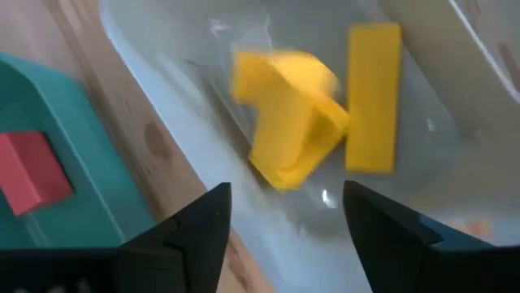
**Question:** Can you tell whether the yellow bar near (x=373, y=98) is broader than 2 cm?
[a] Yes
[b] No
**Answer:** a

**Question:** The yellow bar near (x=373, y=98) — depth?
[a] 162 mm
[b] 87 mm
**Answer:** a

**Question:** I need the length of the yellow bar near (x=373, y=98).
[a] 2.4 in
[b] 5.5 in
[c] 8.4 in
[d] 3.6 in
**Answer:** d

